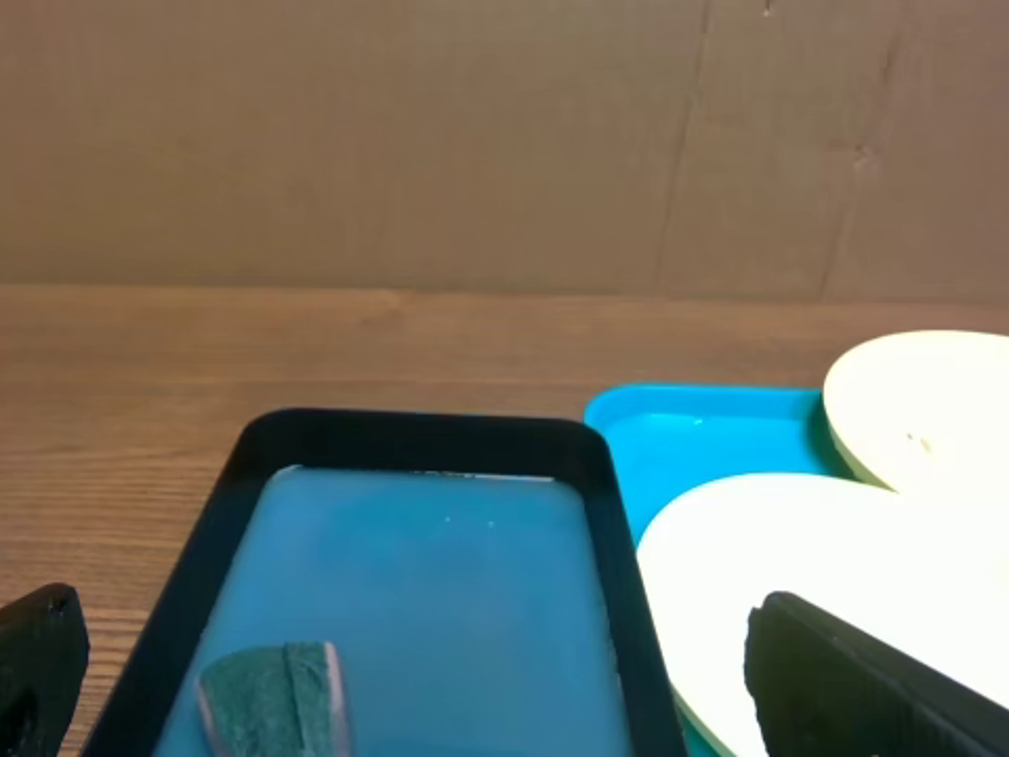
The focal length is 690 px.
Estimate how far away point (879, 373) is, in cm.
40.9
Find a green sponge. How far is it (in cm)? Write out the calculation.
Position in the image: (270, 690)
Edges: (198, 700), (343, 700)
Size in the image = 343 − 198 = 145 px
True size ≈ 5.0 cm
Distance from the camera = focal length × true size ÷ size in the image = 690 × 5.0 ÷ 145 = 23.8 cm
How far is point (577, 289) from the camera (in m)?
0.610
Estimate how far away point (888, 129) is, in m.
0.527
